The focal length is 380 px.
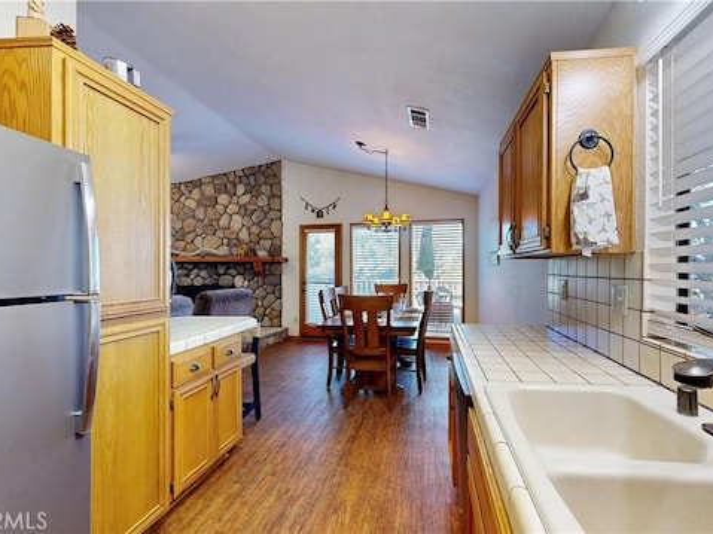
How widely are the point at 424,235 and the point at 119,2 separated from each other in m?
4.63

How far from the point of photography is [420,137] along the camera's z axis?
148 inches

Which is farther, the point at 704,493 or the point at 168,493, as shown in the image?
the point at 168,493

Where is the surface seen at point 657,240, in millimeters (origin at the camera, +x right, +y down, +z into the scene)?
(1021, -91, 1191)

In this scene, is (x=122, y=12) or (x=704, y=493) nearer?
(x=704, y=493)

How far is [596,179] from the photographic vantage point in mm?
1230

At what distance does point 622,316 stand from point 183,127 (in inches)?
204

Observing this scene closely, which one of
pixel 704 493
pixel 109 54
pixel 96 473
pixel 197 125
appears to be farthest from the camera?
pixel 197 125

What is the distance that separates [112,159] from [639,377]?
6.70 feet

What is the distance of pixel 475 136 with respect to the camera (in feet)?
10.7

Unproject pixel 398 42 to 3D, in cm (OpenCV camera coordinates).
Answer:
(25, -127, 215)

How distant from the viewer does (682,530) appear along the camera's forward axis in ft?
2.17

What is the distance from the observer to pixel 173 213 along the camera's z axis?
25.0 ft

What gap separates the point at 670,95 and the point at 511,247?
96 centimetres

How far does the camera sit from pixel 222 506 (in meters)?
2.03

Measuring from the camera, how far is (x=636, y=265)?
127 centimetres

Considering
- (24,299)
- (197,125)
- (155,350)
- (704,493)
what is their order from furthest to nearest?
(197,125)
(155,350)
(24,299)
(704,493)

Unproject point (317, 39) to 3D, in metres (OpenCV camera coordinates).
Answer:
(-0.22, -1.39, 2.37)

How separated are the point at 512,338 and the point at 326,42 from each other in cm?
205

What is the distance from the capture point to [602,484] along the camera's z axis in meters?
0.70

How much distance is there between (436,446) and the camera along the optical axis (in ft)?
8.36

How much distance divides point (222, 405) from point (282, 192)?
518 cm
